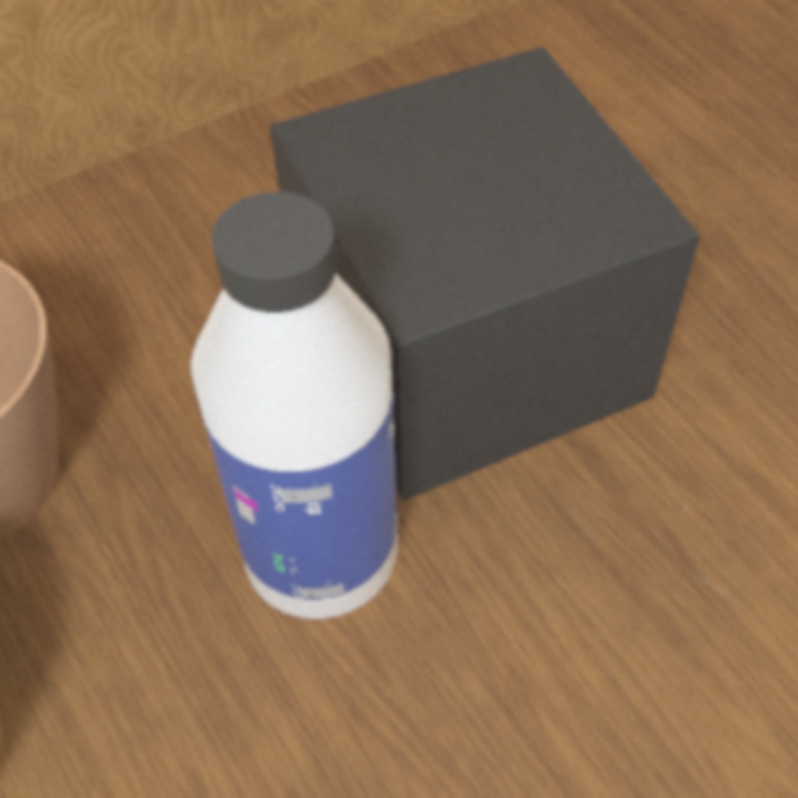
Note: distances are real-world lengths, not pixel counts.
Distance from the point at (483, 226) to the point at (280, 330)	4.4 inches
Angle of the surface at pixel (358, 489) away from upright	0°
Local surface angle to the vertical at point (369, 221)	90°
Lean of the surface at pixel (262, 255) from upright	90°
